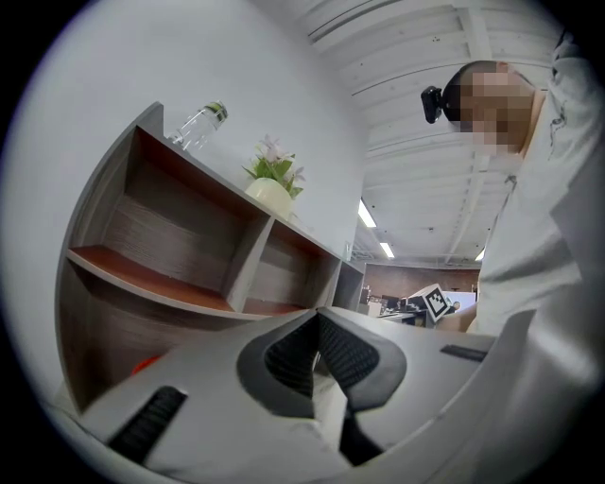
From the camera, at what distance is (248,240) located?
31.8 centimetres

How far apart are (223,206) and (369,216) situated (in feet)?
8.051

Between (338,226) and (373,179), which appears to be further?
(373,179)

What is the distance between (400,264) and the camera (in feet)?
14.151

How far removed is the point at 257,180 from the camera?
309 mm

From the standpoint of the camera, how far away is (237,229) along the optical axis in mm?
363

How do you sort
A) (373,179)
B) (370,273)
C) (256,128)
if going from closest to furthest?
(256,128), (373,179), (370,273)

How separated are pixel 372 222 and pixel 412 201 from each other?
82.8 centimetres

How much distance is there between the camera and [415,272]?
13.500 ft

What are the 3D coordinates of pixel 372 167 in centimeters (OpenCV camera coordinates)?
(90.6, -105.5, 190.0)

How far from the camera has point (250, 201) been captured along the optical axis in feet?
0.838

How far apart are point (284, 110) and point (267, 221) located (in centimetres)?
52.3

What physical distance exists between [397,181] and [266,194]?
233.5 centimetres

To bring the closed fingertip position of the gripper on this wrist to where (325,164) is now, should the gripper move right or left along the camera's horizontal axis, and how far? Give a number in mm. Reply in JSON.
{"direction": "right", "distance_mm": 61}

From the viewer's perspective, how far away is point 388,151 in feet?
5.140

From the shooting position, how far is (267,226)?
28.7 cm

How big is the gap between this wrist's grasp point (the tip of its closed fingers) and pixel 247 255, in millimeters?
232

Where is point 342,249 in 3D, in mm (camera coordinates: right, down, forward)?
(160, 54, 726)

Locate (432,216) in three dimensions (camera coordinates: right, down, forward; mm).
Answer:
(2387, -448, 2315)

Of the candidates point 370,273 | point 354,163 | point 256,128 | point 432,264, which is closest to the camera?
point 256,128

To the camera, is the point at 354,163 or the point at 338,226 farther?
the point at 354,163

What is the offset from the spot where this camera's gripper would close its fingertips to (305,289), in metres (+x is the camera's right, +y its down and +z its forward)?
(-0.032, 0.151, 0.440)

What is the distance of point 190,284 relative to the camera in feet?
0.869

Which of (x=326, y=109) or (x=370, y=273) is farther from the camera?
(x=370, y=273)

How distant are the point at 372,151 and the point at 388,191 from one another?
835mm

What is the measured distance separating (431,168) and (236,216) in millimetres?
2337

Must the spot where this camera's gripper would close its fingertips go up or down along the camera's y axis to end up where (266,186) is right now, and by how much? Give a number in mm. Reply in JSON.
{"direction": "up", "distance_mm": 170}
